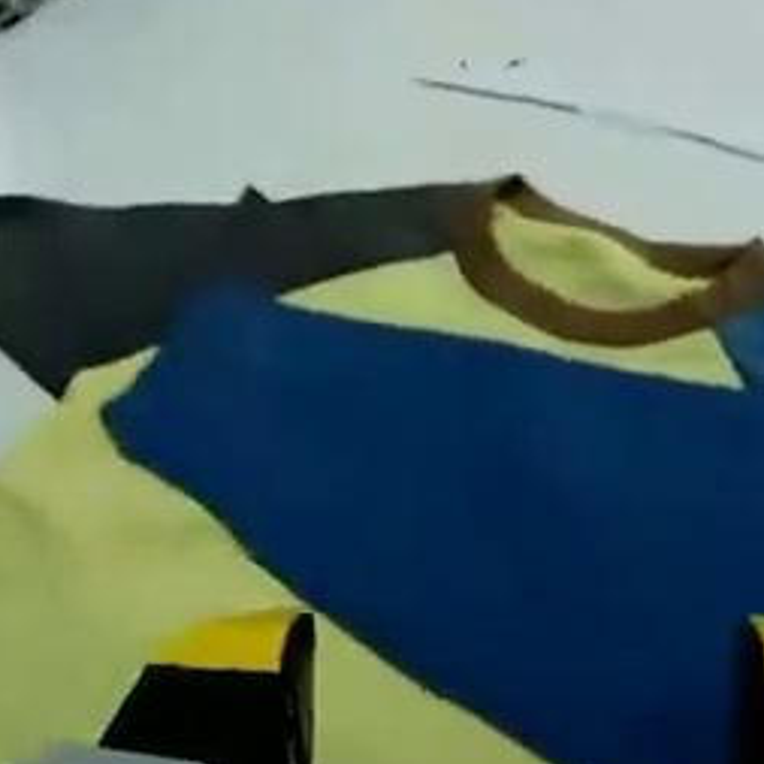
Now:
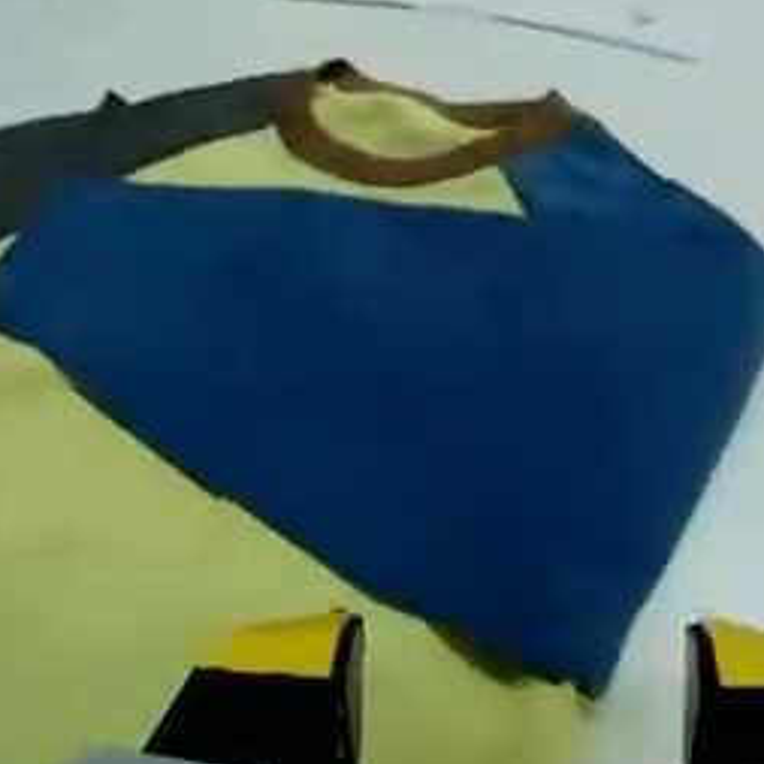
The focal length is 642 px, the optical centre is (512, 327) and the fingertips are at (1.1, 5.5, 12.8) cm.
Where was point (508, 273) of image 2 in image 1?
[731, 458]
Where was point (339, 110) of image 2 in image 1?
[526, 242]
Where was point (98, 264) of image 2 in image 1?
[258, 408]
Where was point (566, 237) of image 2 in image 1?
out of view
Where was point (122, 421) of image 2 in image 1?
[286, 580]
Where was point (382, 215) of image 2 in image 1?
[593, 381]
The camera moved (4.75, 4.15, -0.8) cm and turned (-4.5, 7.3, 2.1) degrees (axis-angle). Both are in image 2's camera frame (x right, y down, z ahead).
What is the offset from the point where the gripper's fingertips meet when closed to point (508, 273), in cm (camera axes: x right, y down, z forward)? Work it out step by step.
In image 1: (731, 458)
Lens distortion: too large to triangulate
Depth ≈ 20.7 cm
Right of the camera = (x − centre x) × depth / focal length = (508 − 512) × 20.7 / 642 = -0.1 cm
Down from the camera = (y − centre y) × depth / focal length = (273 − 327) × 20.7 / 642 = -1.7 cm
From the fingertips = (right, down, depth) − fingertips = (-0.1, -1.7, 20.7) − (1.1, 5.5, 12.8) = (-1.2, -7.2, 7.9) cm
Between the fingers? no
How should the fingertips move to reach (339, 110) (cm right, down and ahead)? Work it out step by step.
In image 1: (526, 242)
Lens distortion: too large to triangulate
Depth ≈ 27.2 cm
Right of the camera ≈ -7.8 cm
Down from the camera ≈ -9.9 cm
From the fingertips = (right, down, depth) − fingertips = (-7.8, -9.9, 27.2) − (1.1, 5.5, 12.8) = (-8.9, -15.4, 14.4) cm
Between the fingers? no
